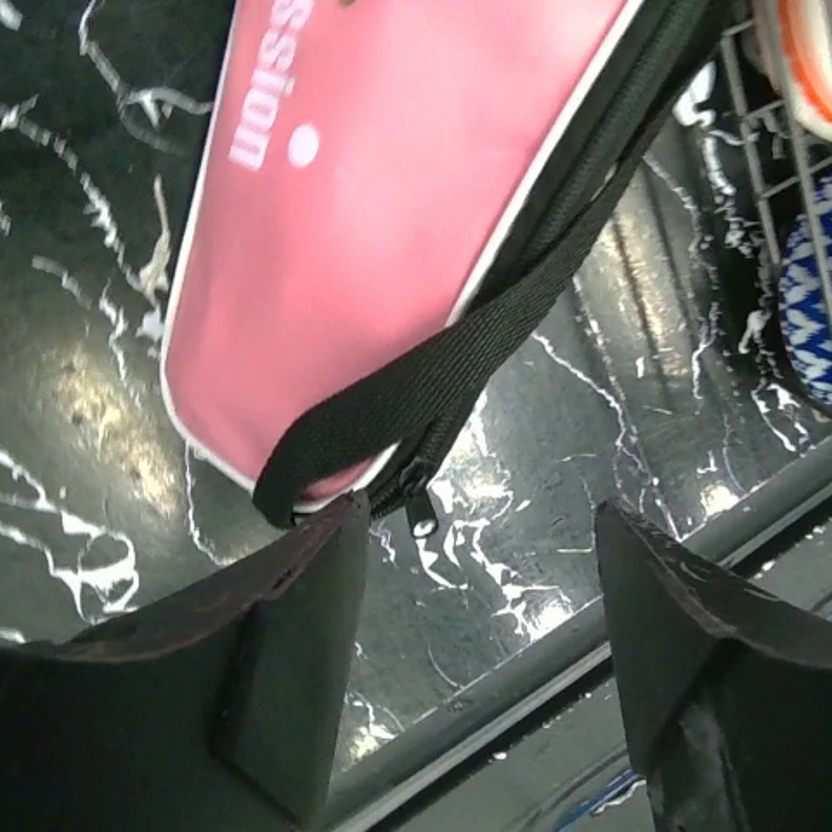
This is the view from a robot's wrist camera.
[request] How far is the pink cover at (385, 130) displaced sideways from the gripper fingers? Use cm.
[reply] 2.3 centimeters left
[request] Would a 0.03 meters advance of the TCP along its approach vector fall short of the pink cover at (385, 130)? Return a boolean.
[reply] True
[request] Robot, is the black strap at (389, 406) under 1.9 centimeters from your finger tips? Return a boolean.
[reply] False
